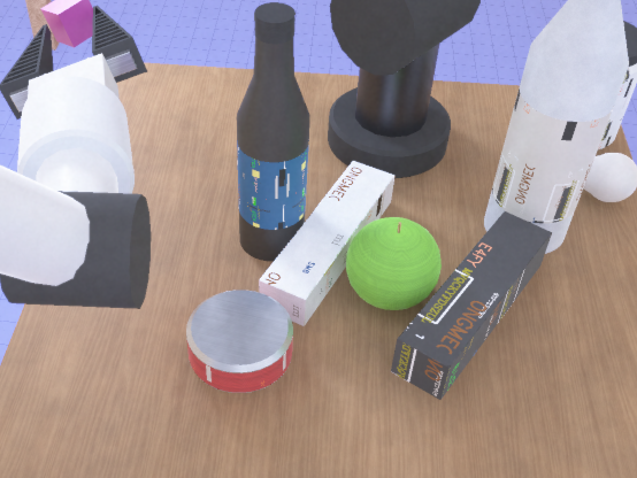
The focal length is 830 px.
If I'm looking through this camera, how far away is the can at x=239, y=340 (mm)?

639

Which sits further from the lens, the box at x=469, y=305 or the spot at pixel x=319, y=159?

spot at pixel x=319, y=159

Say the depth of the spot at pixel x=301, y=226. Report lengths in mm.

734

